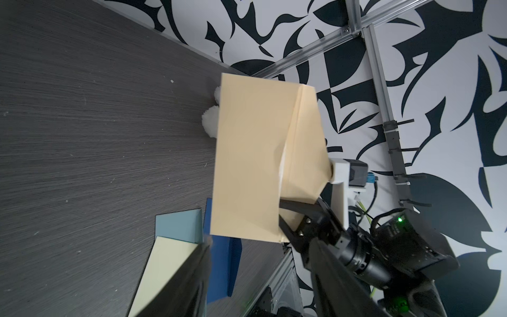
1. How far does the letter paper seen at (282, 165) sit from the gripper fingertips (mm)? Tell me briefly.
Estimated at 150 mm.
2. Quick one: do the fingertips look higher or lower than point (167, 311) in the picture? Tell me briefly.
In the picture, the fingertips appear higher than point (167, 311).
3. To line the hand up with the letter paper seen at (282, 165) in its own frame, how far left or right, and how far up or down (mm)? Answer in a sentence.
It's 34 mm to the right and 34 mm down in the gripper's frame.
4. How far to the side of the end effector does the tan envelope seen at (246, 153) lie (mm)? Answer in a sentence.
My estimate is 15 mm to the left.
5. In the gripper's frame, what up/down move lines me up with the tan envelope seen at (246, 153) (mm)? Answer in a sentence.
The up/down move of the end effector in its own frame that lines it up with the tan envelope seen at (246, 153) is 20 mm down.
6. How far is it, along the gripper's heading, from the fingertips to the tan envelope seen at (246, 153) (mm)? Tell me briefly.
Around 148 mm forward.
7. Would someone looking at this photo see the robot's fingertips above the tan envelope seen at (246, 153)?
No.
